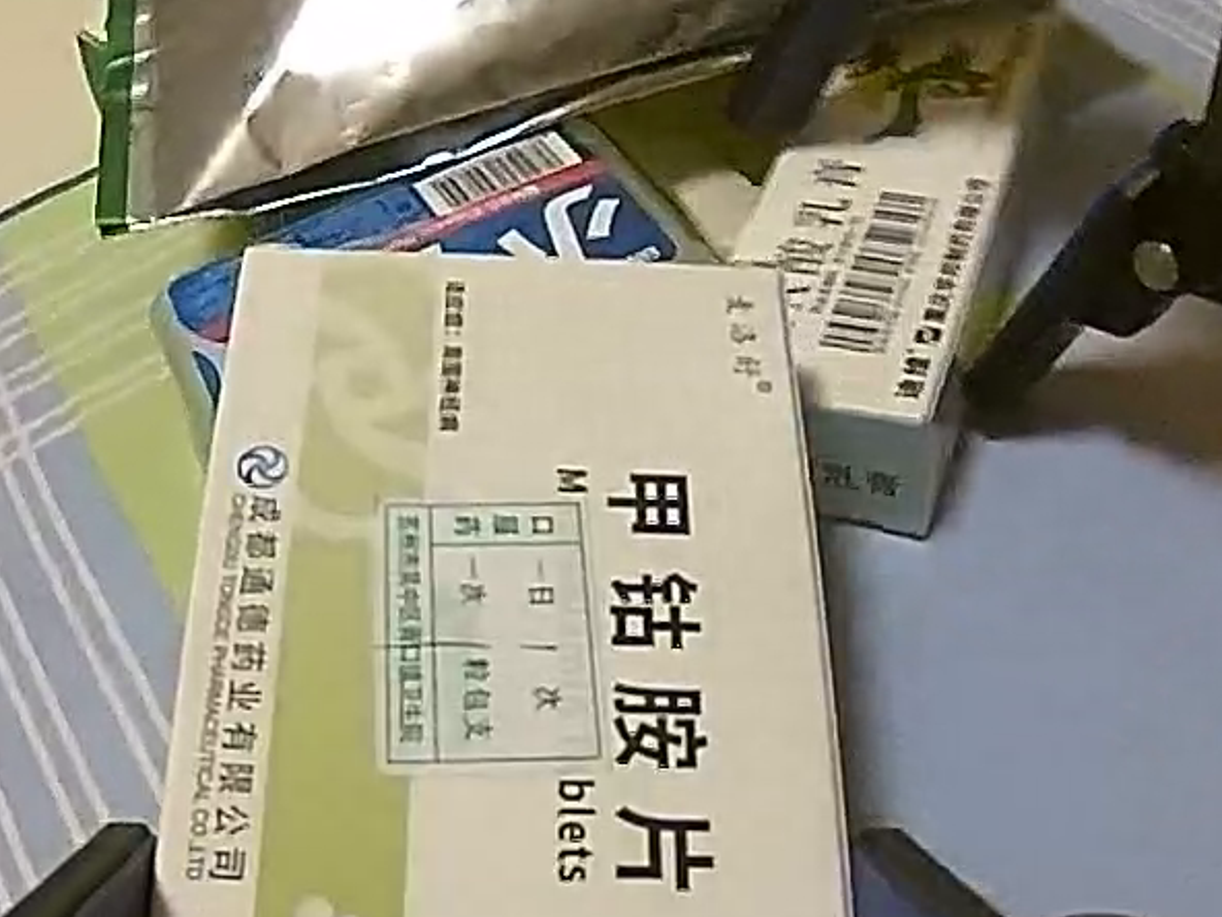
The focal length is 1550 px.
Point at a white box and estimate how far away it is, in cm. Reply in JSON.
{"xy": [498, 732], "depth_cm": 16.4}
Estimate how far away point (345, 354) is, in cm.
19.3
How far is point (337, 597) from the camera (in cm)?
17.2
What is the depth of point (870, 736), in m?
0.209
